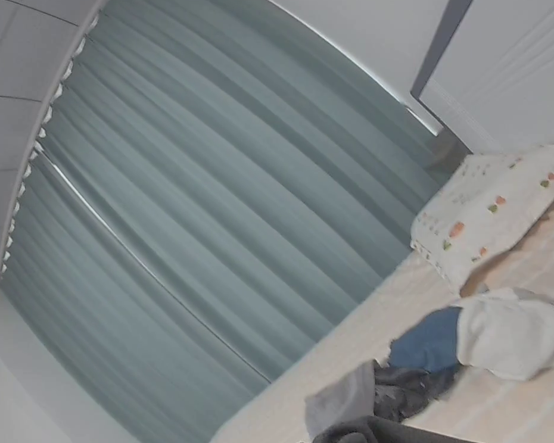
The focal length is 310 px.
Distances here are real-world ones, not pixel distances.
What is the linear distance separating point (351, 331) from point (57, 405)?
275.2 centimetres

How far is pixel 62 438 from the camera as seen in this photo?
1.97 metres

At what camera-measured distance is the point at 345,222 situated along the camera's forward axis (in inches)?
63.04

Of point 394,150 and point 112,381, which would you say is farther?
point 112,381

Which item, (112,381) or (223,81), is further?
(112,381)

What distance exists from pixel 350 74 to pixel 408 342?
142.9 cm

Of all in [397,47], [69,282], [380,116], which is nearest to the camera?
[397,47]

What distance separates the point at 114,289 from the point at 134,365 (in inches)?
24.72

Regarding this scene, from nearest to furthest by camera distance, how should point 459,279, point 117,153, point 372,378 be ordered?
point 372,378 < point 459,279 < point 117,153

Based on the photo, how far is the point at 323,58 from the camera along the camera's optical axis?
60.85 inches

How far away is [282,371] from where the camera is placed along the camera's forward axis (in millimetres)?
1796

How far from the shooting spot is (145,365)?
211.1cm

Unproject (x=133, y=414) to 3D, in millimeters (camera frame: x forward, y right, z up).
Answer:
(2253, -1311, -1619)

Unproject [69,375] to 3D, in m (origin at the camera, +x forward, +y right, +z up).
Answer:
(2.421, -2.037, -1.360)

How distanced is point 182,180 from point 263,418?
4.471 feet

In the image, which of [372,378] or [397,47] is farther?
[397,47]

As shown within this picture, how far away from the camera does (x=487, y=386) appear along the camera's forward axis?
0.34 meters

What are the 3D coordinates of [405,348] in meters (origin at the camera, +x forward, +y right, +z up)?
(0.473, 0.222, -0.214)

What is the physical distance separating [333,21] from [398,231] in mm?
1034

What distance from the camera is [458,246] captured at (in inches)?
24.66

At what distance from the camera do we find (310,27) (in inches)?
60.55

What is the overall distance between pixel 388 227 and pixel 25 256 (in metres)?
2.98

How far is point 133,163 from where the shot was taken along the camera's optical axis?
191.0cm
